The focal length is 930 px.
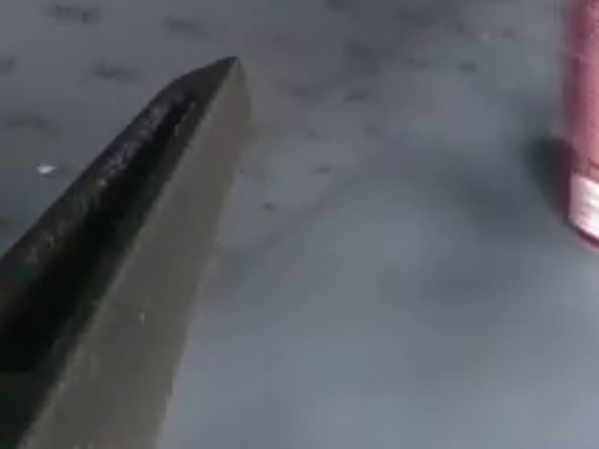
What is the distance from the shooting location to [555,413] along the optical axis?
314 mm

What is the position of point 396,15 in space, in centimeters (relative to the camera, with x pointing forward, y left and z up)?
(35.8, -3.7, 8.1)

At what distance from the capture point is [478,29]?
1.277 ft

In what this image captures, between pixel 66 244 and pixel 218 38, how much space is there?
228mm

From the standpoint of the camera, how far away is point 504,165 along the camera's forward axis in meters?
0.371

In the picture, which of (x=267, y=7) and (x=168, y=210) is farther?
(x=267, y=7)

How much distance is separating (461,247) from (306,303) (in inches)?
2.41

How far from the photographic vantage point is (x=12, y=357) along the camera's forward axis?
0.300 ft

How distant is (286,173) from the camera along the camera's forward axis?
14.80 inches

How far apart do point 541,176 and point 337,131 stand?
8.3 centimetres

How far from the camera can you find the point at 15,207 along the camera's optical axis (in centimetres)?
31.5

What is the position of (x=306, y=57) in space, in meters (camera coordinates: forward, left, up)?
(0.346, -0.003, 0.061)

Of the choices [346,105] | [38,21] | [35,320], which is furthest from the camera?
[346,105]

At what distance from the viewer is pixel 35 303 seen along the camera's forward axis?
9.6 centimetres

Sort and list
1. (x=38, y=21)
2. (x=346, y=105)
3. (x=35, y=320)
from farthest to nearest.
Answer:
1. (x=346, y=105)
2. (x=38, y=21)
3. (x=35, y=320)

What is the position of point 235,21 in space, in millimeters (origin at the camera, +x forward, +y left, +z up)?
(316, 20, 67)

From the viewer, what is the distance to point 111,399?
3.71 inches

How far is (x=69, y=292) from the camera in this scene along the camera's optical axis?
0.321 feet

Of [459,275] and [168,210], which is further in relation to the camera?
[459,275]

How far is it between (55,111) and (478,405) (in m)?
0.165

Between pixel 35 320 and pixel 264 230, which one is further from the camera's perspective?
pixel 264 230

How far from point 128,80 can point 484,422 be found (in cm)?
16.1

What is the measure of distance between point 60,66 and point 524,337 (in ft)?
0.576
